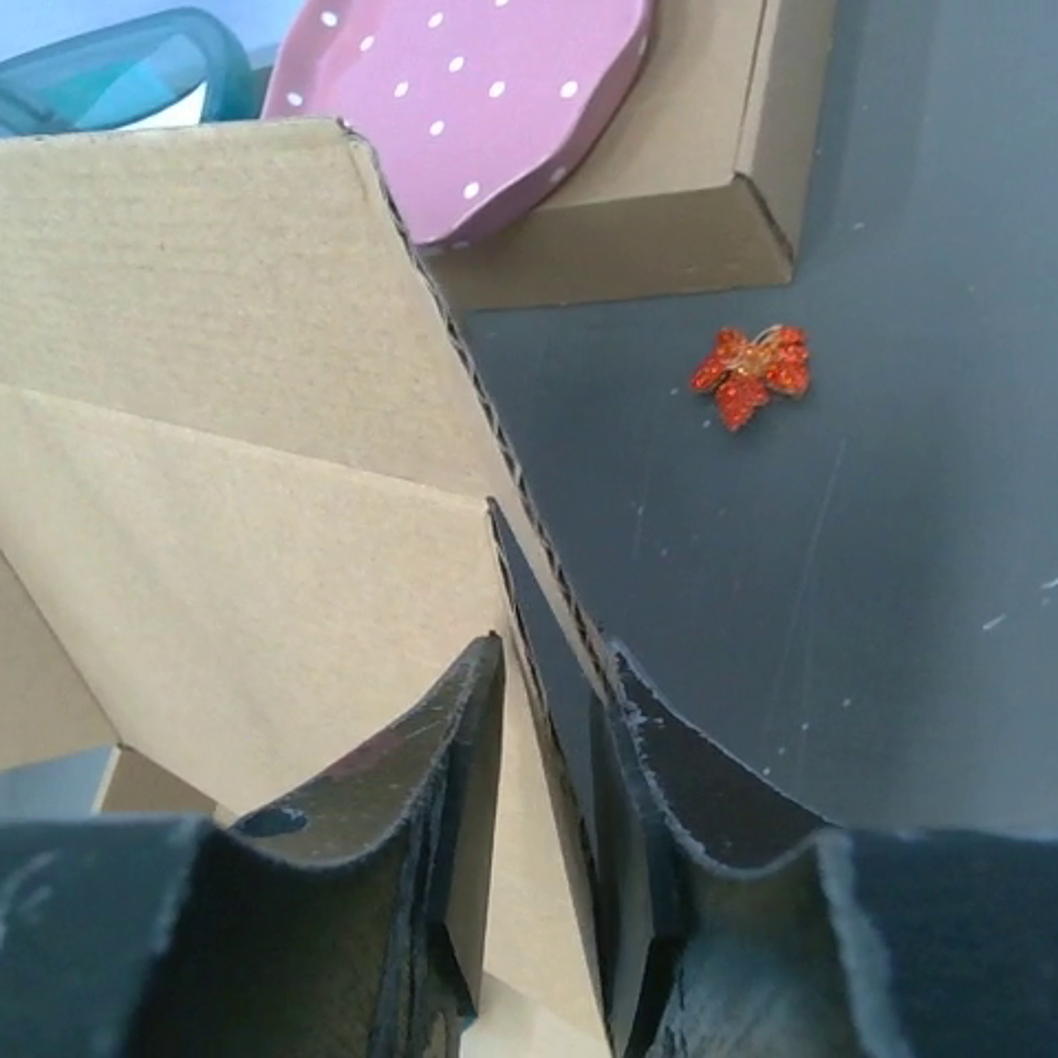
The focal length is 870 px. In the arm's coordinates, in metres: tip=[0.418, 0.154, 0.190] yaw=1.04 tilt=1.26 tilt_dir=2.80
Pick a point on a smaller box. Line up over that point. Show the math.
Smaller box: pixel (684, 203)
Where the gripper would land: (804, 744)
Offset right in the image ≈ -0.010 m
Offset up in the image ≈ 0.179 m
Image right, in the arm's axes = (cos(yaw), sin(yaw)) = (cos(1.04), sin(1.04)) = (0.506, 0.862)
Image up, in the arm's axes = (-sin(yaw), cos(yaw)) = (-0.862, 0.506)
Move = offset right × image right + offset up × image up = -0.010 × (0.506, 0.862) + 0.179 × (-0.862, 0.506) = (-0.159, 0.082) m
New position = tip + move = (0.418, 0.154) + (-0.159, 0.082) = (0.259, 0.236) m
Length of the move = √((-0.159)² + 0.082²) = 0.179 m
Lined up before moving (within 0.02 m)? 0.179 ≥ 0.02, so no
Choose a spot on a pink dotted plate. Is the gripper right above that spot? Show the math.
Pink dotted plate: pixel (477, 98)
Where the gripper would land: (804, 744)
Offset right in the image ≈ -0.087 m
Offset up in the image ≈ 0.247 m
Image right, in the arm's axes = (cos(yaw), sin(yaw)) = (cos(1.04), sin(1.04)) = (0.506, 0.862)
Image up, in the arm's axes = (-sin(yaw), cos(yaw)) = (-0.862, 0.506)
Move = offset right × image right + offset up × image up = -0.087 × (0.506, 0.862) + 0.247 × (-0.862, 0.506) = (-0.257, 0.050) m
New position = tip + move = (0.418, 0.154) + (-0.257, 0.050) = (0.161, 0.204) m
Length of the move = √((-0.257)² + 0.050²) = 0.262 m
Lined up (within 0.02 m)? 0.262 ≥ 0.02, so no
